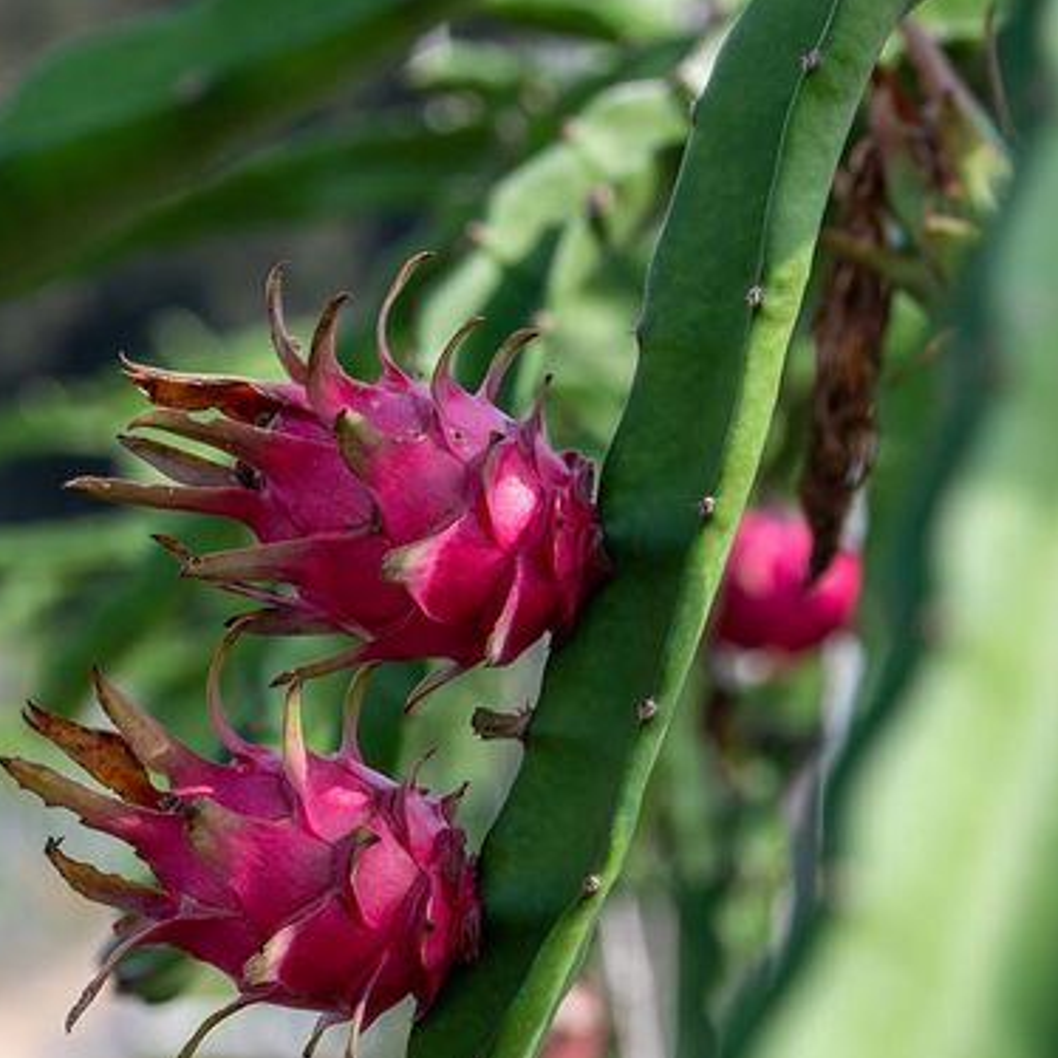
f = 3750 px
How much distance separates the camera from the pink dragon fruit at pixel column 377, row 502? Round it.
The pink dragon fruit at pixel column 377, row 502 is at a depth of 39 inches.
